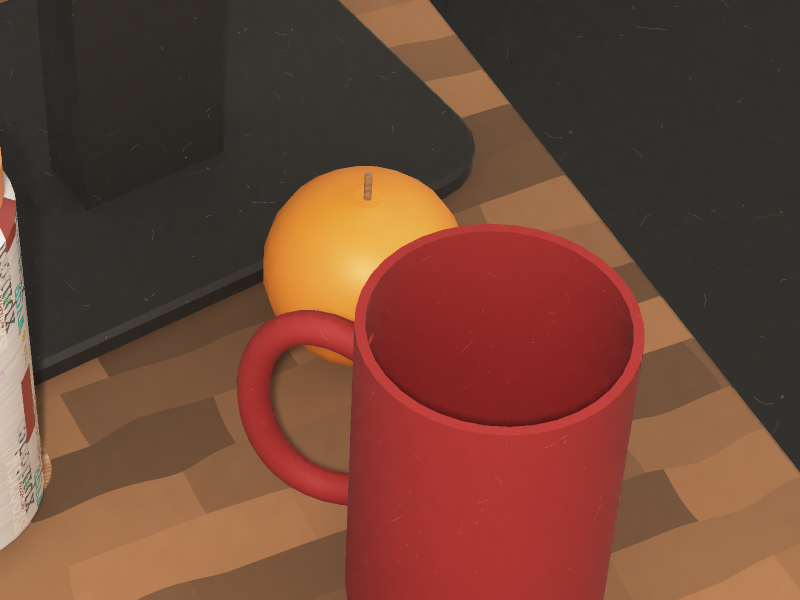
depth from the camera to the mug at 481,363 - 74.0 centimetres.
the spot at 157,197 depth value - 85.2 centimetres.
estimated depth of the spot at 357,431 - 68.9 centimetres.
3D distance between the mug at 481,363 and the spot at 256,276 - 12.1 centimetres.
